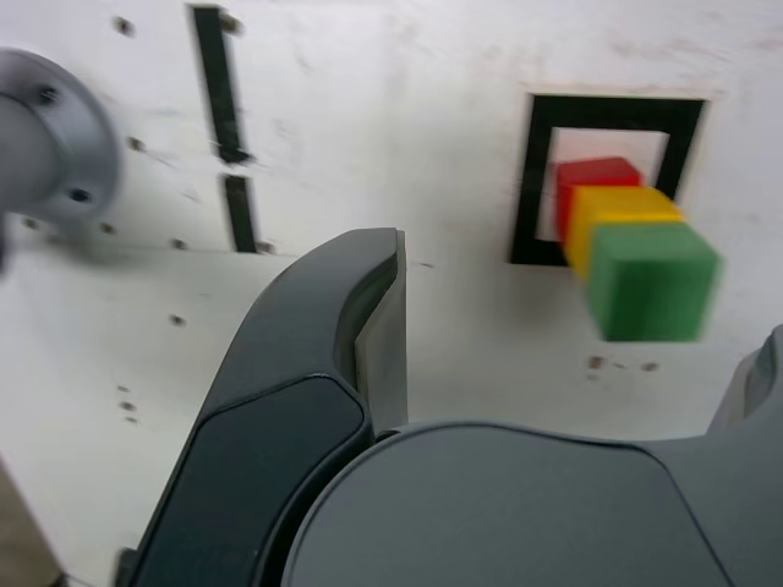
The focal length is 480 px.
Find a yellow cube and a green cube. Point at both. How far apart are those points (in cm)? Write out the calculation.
Yellow cube: pixel (600, 204), depth ~ 22.4 cm
Green cube: pixel (653, 272), depth ~ 18.9 cm
Gap across the image ~ 3.4 cm
Depth gap = 22.4 - 18.9 = 3.5 cm
Straight-line distance = sqrt(gap across the image**2 + depth gap**2) = sqrt(3.4**2 + 3.5**2) = 4.9 cm
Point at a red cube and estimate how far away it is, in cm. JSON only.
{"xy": [609, 170], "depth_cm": 25.5}
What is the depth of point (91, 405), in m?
0.418
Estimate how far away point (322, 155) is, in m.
0.291
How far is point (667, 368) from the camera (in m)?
0.342
